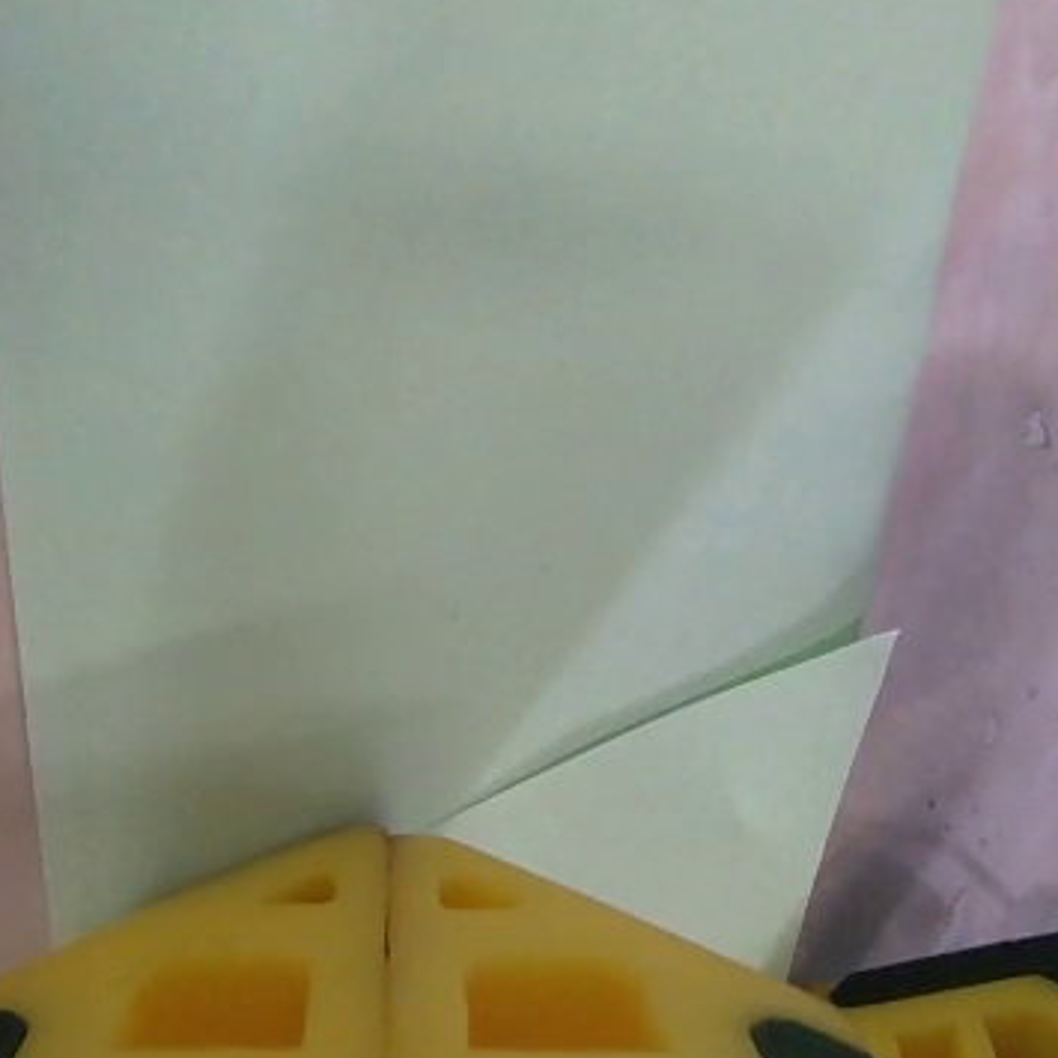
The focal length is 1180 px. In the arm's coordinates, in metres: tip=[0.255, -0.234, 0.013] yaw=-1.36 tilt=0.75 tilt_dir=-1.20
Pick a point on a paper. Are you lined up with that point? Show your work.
Paper: pixel (466, 114)
Spot straight below the gripper: (369, 881)
Offset right in the picture ≈ 0.006 m
Offset up in the picture ≈ 0.059 m
Picture right, in the arm's axes = (cos(yaw), sin(yaw)) = (cos(-1.36), sin(-1.36)) = (0.209, -0.978)
Picture up, in the arm's axes = (-sin(yaw), cos(yaw)) = (0.978, 0.209)
Move = offset right × picture right + offset up × picture up = 0.006 × (0.209, -0.978) + 0.059 × (0.978, 0.209) = (0.059, 0.006) m
New position = tip + move = (0.255, -0.234) + (0.059, 0.006) = (0.314, -0.228) m
Length of the move = √(0.059² + 0.006²) = 0.059 m
Lined up (within 0.02 m)? 0.059 ≥ 0.02, so no
